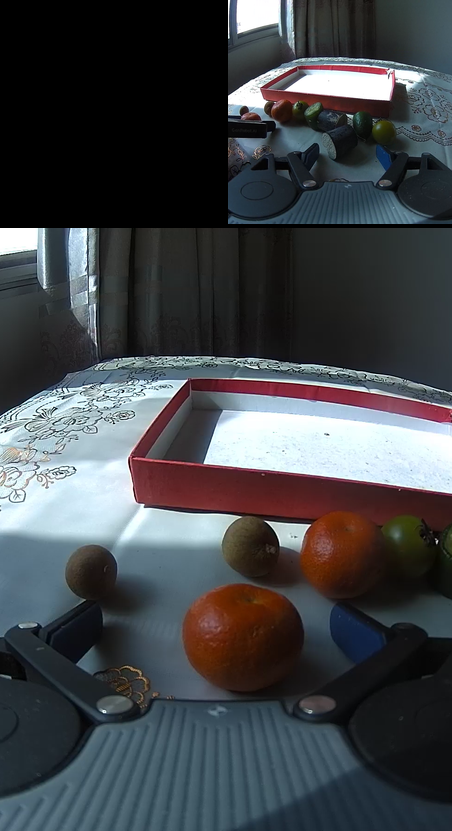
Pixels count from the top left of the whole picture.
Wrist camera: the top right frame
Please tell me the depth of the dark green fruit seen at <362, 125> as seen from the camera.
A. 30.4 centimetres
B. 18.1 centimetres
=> B
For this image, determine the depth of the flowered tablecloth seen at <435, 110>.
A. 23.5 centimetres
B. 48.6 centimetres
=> A
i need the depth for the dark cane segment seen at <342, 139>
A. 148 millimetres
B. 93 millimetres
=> A
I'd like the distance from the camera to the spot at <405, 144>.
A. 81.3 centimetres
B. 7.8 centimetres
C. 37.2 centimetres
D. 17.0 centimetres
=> D
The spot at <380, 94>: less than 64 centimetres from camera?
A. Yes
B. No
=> A
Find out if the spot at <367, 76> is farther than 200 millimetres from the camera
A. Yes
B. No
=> A
